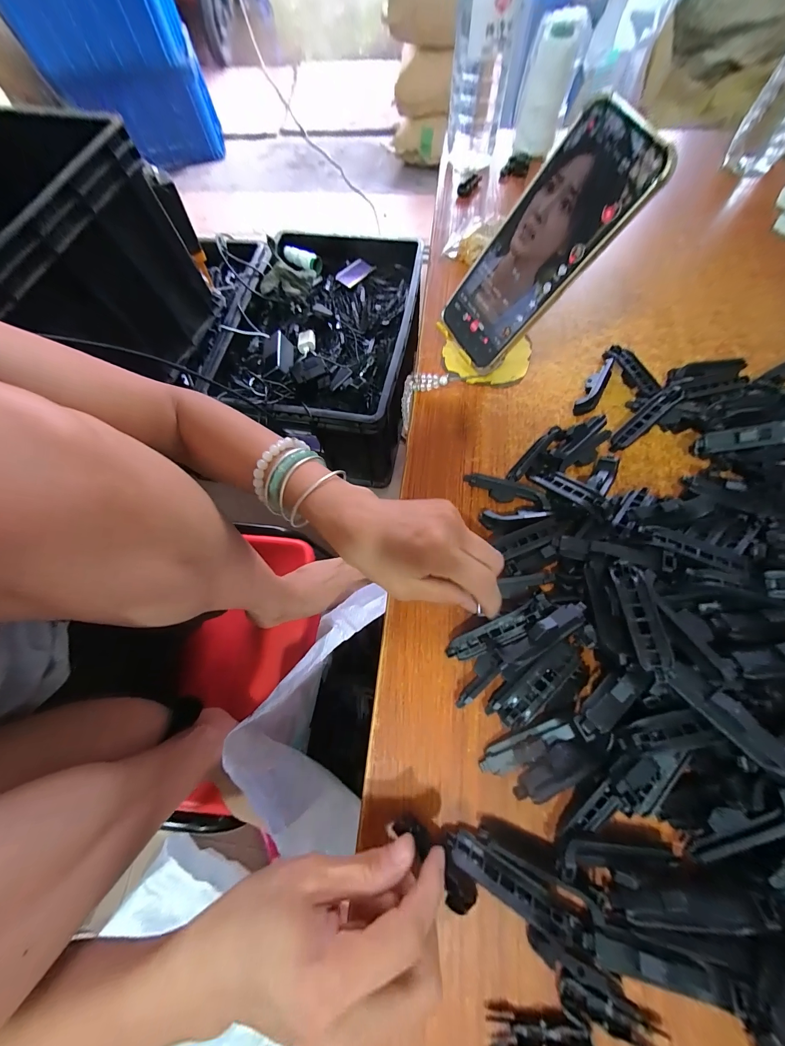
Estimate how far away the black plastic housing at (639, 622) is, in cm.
22.0
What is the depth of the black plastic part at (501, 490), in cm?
29.7
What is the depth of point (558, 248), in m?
0.267
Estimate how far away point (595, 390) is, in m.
0.325
